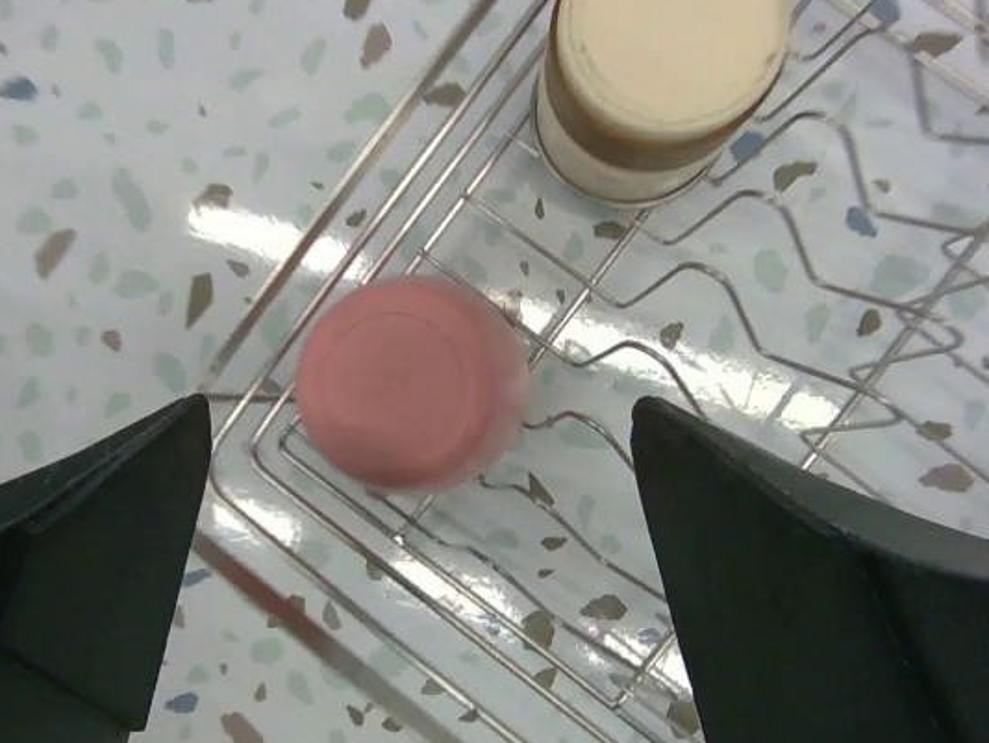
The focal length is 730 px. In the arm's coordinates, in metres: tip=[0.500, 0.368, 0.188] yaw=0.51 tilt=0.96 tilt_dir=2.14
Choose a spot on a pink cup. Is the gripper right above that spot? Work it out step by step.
Pink cup: pixel (413, 377)
Spot straight below the gripper: (432, 409)
Error right in the image ≈ -0.005 m
Error up in the image ≈ 0.007 m
Image right, in the arm's axes = (cos(yaw), sin(yaw)) = (cos(0.51), sin(0.51)) = (0.873, 0.488)
Image up, in the arm's axes = (-sin(yaw), cos(yaw)) = (-0.488, 0.873)
Move = error right × image right + error up × image up = -0.005 × (0.873, 0.488) + 0.007 × (-0.488, 0.873) = (-0.008, 0.004) m
Target = tip + move = (0.500, 0.368) + (-0.008, 0.004) = (0.492, 0.372) m
Length of the move = √((-0.008)² + 0.004²) = 0.009 m
Lined up (within 0.02 m)? 0.009 < 0.02, so yes
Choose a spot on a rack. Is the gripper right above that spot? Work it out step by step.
Rack: pixel (862, 186)
Spot straight below the gripper: (432, 409)
Error right in the image ≈ 0.173 m
Error up in the image ≈ 0.090 m
Image right, in the arm's axes = (cos(yaw), sin(yaw)) = (cos(0.51), sin(0.51)) = (0.873, 0.488)
Image up, in the arm's axes = (-sin(yaw), cos(yaw)) = (-0.488, 0.873)
Move = error right × image right + error up × image up = 0.173 × (0.873, 0.488) + 0.090 × (-0.488, 0.873) = (0.107, 0.163) m
Target = tip + move = (0.500, 0.368) + (0.107, 0.163) = (0.607, 0.531) m
Length of the move = √(0.107² + 0.163²) = 0.195 m
Lined up (within 0.02 m)? 0.195 ≥ 0.02, so no
